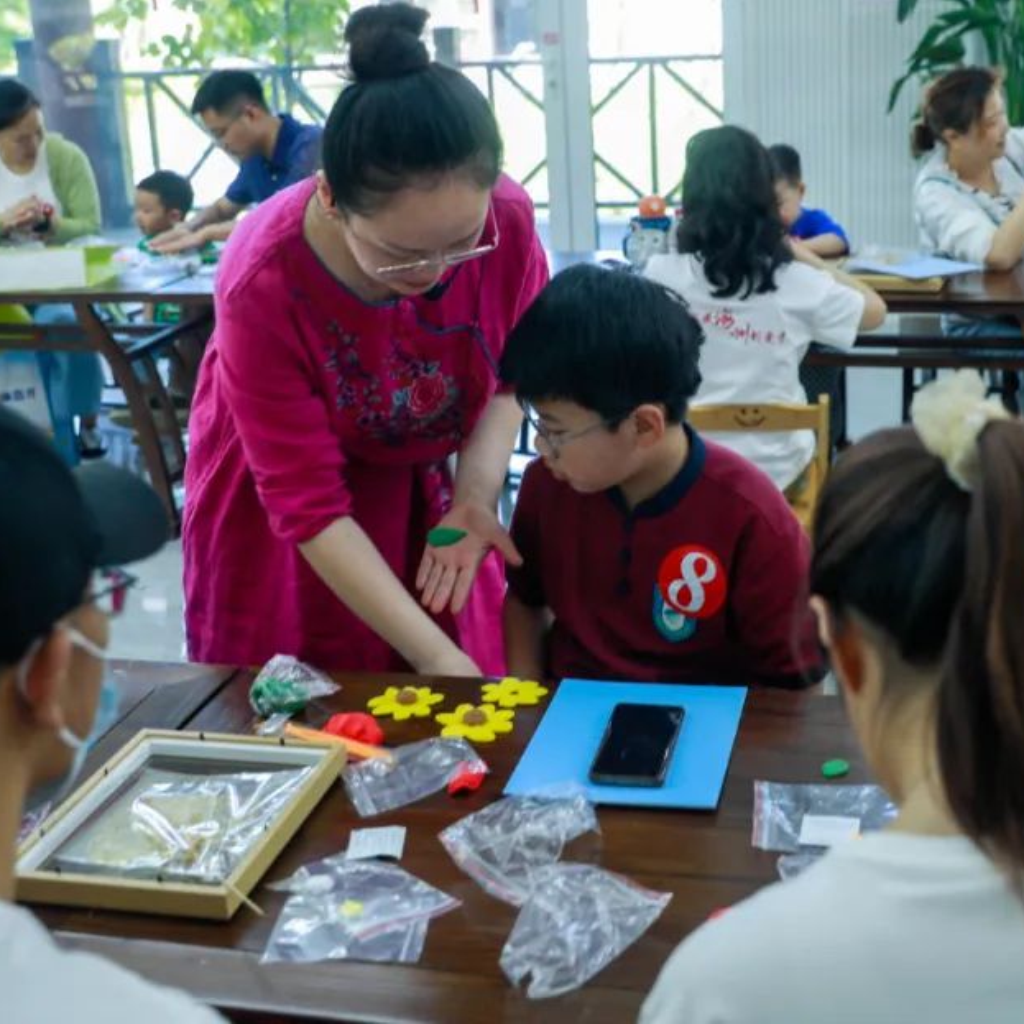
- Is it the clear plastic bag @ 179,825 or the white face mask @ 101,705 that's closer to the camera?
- the white face mask
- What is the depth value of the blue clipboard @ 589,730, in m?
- approximately 1.791 m
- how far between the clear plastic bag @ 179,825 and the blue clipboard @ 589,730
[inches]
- approximately 14.3 in
